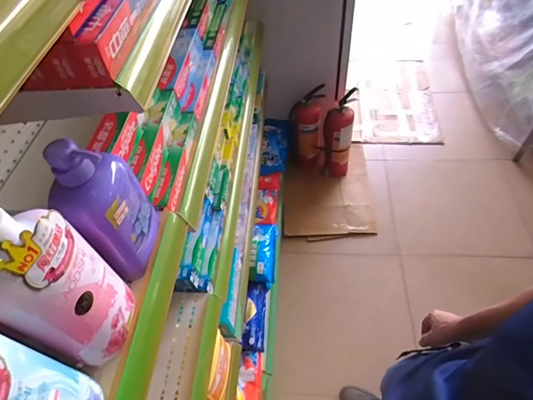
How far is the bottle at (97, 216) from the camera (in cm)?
40.5
